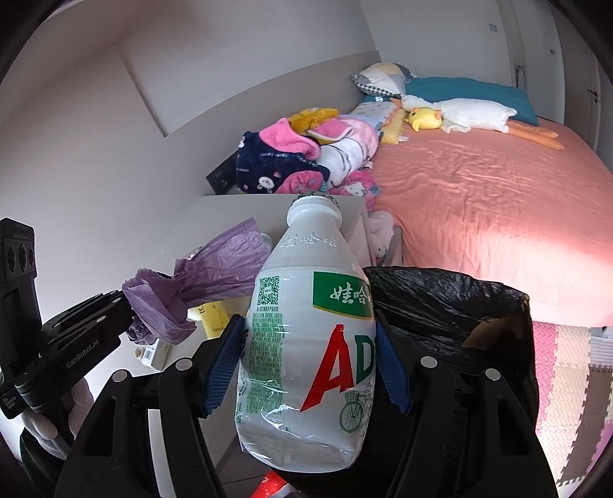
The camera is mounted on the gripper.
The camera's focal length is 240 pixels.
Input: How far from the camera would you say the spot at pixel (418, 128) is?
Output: 108.0 cm
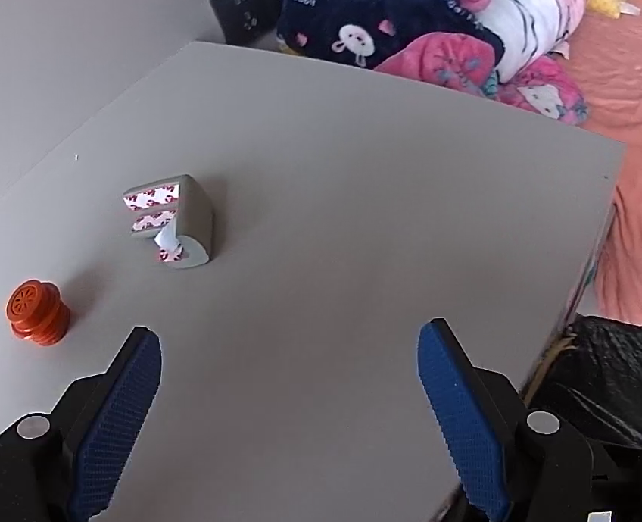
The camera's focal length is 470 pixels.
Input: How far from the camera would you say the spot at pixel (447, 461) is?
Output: 18.6 cm
